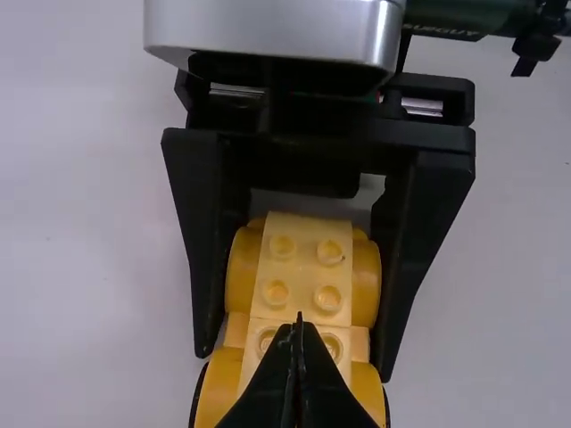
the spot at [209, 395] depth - 0.101 metres
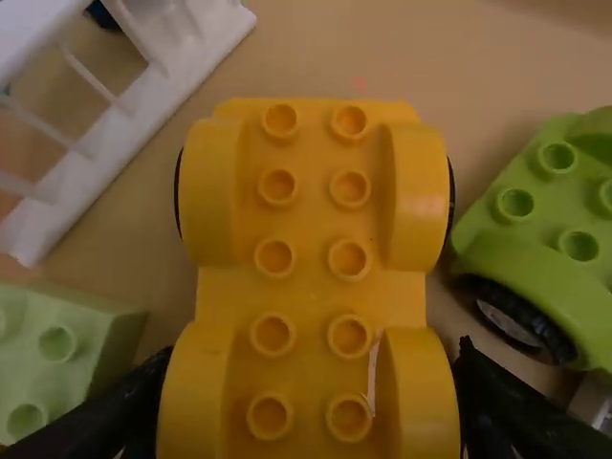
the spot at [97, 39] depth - 0.115 metres
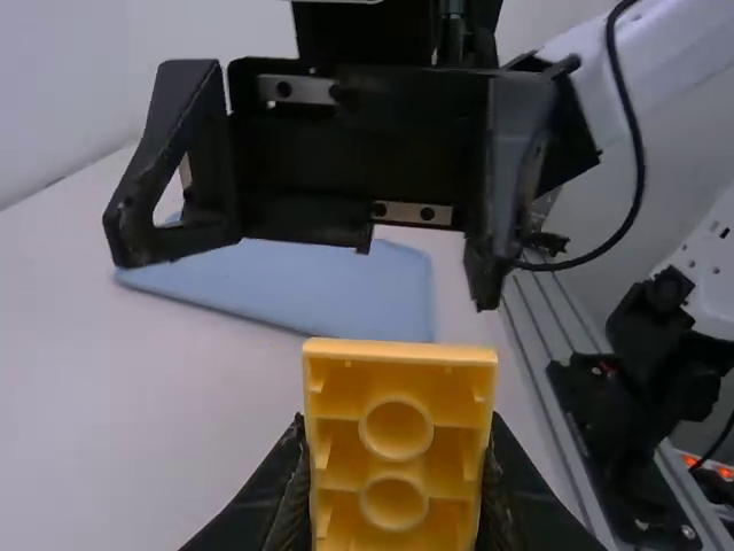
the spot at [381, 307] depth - 0.593 metres
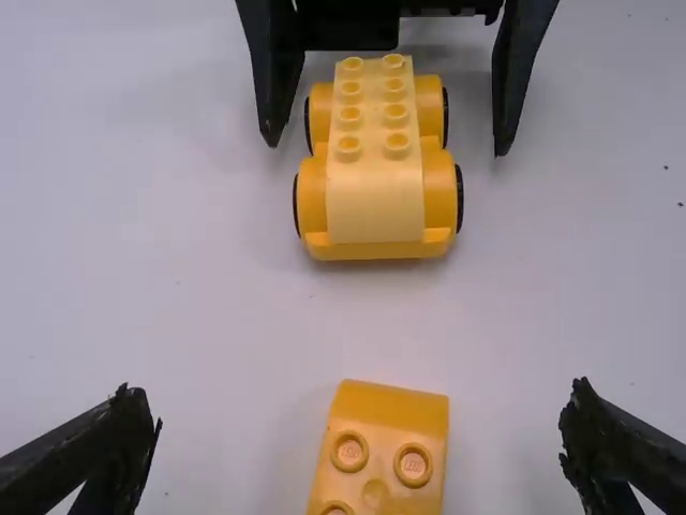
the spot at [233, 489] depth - 0.123 metres
